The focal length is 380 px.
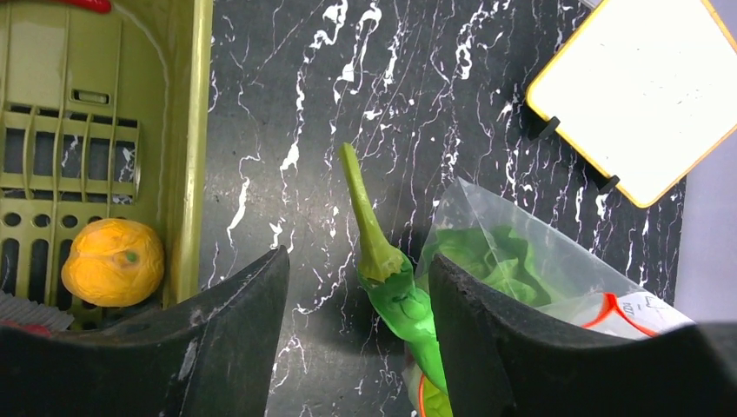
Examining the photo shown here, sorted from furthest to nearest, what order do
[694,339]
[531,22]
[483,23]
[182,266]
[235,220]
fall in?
[531,22], [483,23], [235,220], [182,266], [694,339]

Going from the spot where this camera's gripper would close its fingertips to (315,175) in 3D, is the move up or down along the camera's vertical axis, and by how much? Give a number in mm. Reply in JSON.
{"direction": "up", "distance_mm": 55}

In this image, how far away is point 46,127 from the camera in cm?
26.1

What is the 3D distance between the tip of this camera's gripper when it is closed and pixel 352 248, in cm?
23.9

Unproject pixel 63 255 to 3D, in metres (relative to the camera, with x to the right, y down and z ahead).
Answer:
(-0.216, 0.032, 0.268)

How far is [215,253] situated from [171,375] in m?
0.286

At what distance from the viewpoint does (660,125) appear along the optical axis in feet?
1.643

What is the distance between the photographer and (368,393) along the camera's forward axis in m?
0.392

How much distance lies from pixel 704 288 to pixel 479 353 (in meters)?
0.822

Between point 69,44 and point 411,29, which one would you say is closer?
point 69,44

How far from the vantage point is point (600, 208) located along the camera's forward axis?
568 mm

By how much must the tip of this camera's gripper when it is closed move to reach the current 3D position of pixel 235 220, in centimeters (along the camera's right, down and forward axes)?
(-11.2, -1.1, 18.8)

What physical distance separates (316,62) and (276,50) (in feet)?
0.132

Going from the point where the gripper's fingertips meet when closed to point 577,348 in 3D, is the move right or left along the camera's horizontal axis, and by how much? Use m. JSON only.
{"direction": "right", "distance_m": 0.028}

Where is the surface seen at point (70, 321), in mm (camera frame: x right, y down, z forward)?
(-198, 74, 253)

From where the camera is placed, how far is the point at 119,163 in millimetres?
284

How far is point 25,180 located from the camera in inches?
10.04

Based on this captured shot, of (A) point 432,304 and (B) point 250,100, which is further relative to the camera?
(B) point 250,100

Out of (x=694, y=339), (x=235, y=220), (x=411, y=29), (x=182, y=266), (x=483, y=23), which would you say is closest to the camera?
(x=694, y=339)

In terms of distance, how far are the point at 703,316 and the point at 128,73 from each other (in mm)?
903

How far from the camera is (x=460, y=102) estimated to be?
0.452 m

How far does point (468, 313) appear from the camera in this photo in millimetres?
91

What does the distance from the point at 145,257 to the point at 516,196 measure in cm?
42.7

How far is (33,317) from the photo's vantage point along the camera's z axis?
0.239 m

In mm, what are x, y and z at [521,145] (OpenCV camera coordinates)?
(210, -88, 495)

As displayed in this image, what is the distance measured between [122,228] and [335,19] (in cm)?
28.3

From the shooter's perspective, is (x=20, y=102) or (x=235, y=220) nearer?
(x=20, y=102)
